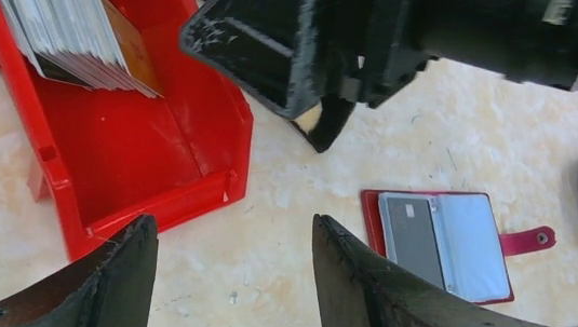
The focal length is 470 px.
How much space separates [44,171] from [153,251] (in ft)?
0.34

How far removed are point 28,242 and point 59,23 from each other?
0.13 m

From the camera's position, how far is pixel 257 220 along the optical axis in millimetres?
346

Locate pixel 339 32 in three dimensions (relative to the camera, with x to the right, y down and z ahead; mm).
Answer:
(18, -48, 174)

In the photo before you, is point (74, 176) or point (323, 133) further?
point (323, 133)

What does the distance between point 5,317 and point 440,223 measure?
409 millimetres

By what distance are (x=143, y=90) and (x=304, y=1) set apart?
0.17m

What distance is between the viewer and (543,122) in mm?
590

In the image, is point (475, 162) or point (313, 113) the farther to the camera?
point (475, 162)

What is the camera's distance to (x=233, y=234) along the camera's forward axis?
33.2cm

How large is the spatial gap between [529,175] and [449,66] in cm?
14.8

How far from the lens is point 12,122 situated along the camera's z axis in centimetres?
27.3

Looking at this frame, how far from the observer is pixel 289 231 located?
0.36 m

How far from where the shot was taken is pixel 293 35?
17.7 cm

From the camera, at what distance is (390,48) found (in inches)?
6.45

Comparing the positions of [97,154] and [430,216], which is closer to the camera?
[97,154]

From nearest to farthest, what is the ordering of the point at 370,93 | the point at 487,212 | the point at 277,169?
the point at 370,93 < the point at 277,169 < the point at 487,212

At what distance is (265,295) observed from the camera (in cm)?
33.1

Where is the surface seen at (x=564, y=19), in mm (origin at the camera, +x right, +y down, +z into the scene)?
(80, -42, 146)

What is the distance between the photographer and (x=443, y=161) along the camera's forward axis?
0.47 m

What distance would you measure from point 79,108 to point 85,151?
0.03 meters

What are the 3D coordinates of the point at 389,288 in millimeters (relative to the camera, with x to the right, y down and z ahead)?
(18, 23, 89)

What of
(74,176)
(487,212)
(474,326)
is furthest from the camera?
(487,212)
